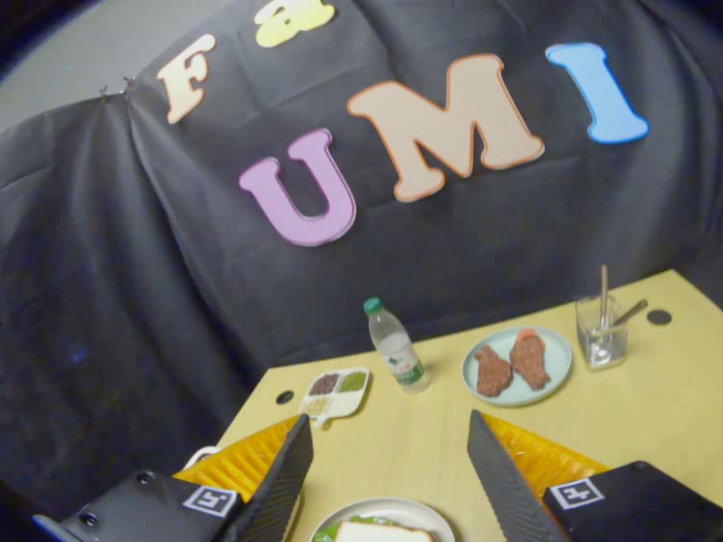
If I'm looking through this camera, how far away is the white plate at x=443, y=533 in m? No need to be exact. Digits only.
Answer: 0.24
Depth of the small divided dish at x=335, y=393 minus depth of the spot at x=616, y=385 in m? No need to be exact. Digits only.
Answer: 0.28
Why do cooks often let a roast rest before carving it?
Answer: Resting helps the meat hold on to more of its juices when it is cut.
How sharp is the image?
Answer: Slightly soft and hazy
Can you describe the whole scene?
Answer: A two-fingered gripper is held over a pale yellow table set with food on plates, a divided dish, a plastic bottle and a clear container holding utensils. Behind the table hangs a dark cloth decorated with large colourful letters.
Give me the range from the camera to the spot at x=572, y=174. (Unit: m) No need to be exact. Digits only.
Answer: 0.56
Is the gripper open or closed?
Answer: The gripper is open, with a wide gap between its fingers.
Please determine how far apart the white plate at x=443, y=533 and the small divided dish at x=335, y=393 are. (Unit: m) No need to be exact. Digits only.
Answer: 0.43
